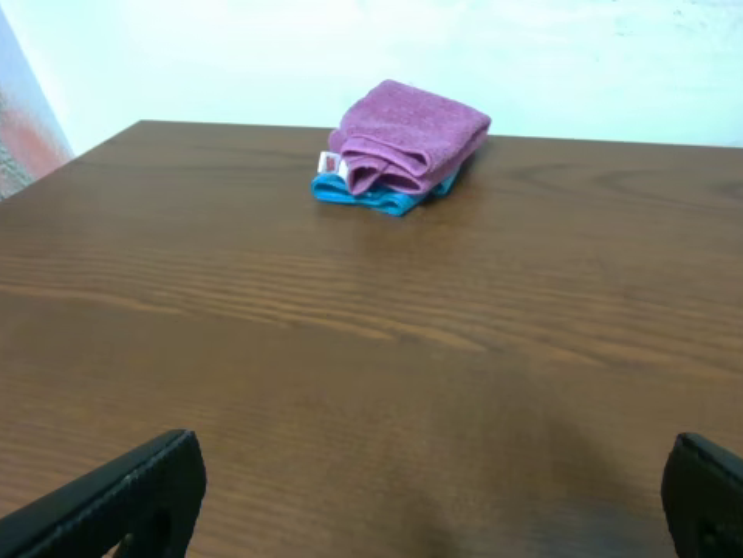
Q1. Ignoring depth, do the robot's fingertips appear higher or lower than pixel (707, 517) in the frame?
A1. In the frame, the robot's fingertips appear higher than pixel (707, 517).

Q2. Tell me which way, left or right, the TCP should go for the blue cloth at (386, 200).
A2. From what I can see, left.

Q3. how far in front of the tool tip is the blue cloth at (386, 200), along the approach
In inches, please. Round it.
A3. Roughly 15 in ahead of the tips.

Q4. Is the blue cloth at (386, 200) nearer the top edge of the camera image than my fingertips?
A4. Yes.

